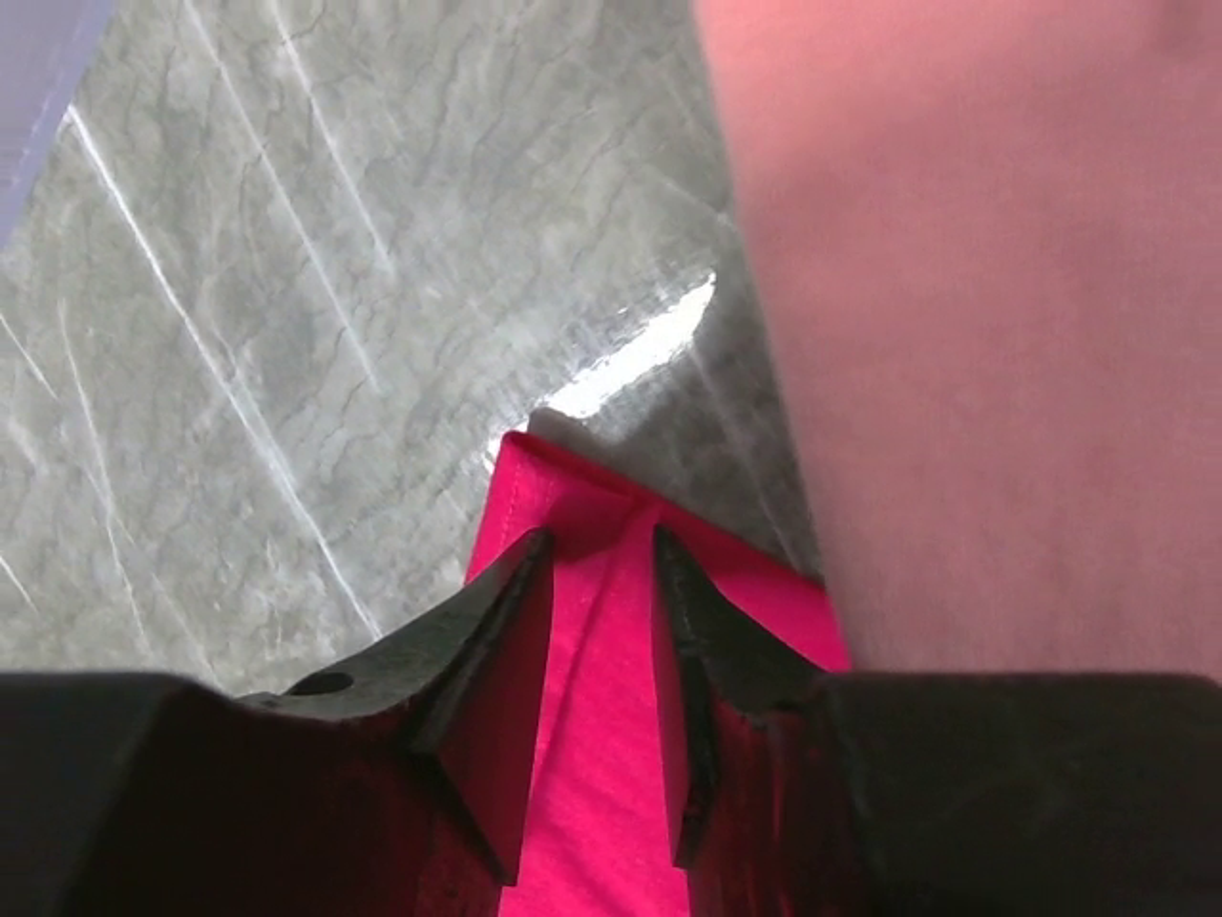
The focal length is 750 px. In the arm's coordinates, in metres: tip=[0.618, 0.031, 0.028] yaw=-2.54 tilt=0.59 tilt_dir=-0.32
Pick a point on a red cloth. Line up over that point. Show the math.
Red cloth: pixel (596, 858)
Where the gripper would land: (604, 541)
Error right in the picture ~ -0.006 m
Error up in the picture ~ -0.100 m
Picture right, in the arm's axes = (cos(yaw), sin(yaw)) = (cos(-2.54), sin(-2.54)) = (-0.824, -0.566)
Picture up, in the arm's axes = (-sin(yaw), cos(yaw)) = (0.566, -0.824)
Move = error right * picture right + error up * picture up = -0.006 * (-0.824, -0.566) + (-0.100) * (0.566, -0.824) = (-0.052, 0.086) m
Goal = tip + move = (0.618, 0.031) + (-0.052, 0.086) = (0.566, 0.117) m
Length of the move = sqrt((-0.052)**2 + 0.086**2) = 0.100 m
Lined up already (within 0.02 m)? 0.100 >= 0.02, so no
